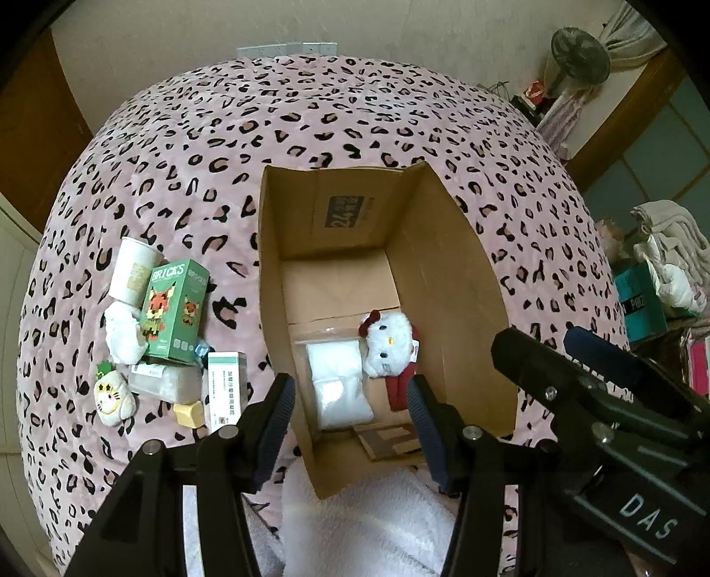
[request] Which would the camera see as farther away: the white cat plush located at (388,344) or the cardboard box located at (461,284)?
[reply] the white cat plush
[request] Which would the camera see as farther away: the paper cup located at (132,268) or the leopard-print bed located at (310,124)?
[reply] the leopard-print bed
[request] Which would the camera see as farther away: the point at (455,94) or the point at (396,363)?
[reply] the point at (455,94)
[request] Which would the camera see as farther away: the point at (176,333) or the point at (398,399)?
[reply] the point at (398,399)
